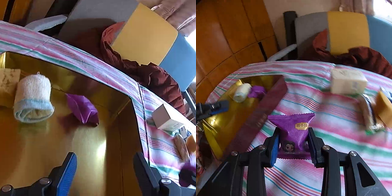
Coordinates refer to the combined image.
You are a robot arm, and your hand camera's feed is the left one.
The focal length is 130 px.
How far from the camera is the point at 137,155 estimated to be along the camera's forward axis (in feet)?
0.331

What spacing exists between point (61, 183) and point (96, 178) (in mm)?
116

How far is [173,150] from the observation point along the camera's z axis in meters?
0.301

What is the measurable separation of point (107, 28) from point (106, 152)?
2.309ft

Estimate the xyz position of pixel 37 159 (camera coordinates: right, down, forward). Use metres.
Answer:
(-0.081, 0.077, 0.150)

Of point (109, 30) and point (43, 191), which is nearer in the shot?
point (43, 191)

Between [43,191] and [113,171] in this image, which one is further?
[113,171]

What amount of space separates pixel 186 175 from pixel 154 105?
296mm

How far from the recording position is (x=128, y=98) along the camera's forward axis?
26.0cm

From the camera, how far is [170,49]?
875 millimetres

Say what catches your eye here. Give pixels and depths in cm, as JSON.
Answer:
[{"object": "purple packet", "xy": [82, 108], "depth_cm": 19.5}]

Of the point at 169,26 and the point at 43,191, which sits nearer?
the point at 43,191

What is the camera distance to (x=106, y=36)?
72.0cm

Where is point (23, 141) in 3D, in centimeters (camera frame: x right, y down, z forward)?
(-10.4, 5.6, 15.6)

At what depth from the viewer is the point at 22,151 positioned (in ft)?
0.482

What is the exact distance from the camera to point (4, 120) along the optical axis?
0.162 m

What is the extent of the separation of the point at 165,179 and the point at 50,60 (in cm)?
33.7

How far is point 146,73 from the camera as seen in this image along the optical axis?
64.5 cm
